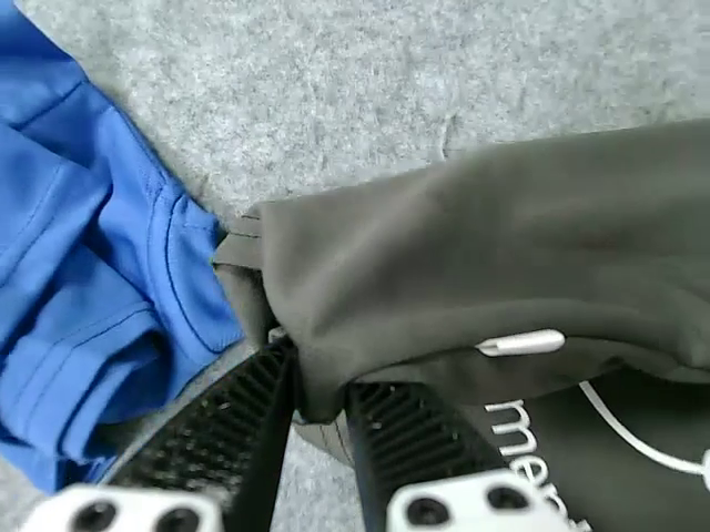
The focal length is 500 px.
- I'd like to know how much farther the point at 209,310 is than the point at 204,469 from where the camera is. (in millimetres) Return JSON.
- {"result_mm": 95}
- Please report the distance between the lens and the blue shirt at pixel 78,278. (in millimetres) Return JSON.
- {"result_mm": 178}
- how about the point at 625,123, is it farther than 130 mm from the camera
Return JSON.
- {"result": true}
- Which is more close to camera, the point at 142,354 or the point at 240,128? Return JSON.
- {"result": "point at 142,354"}
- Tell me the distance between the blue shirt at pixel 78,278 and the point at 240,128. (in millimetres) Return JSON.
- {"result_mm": 85}
